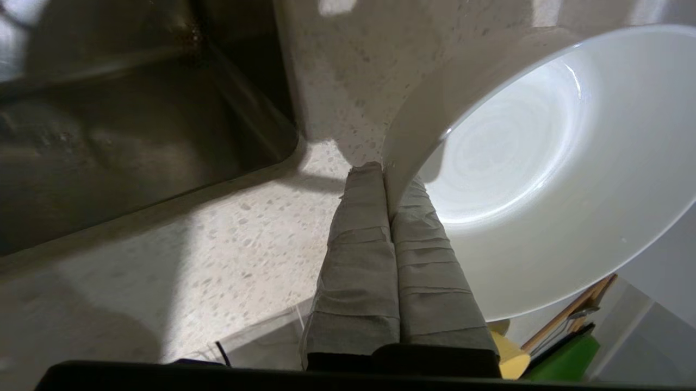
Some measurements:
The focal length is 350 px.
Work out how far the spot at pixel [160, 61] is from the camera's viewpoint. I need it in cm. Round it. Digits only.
33
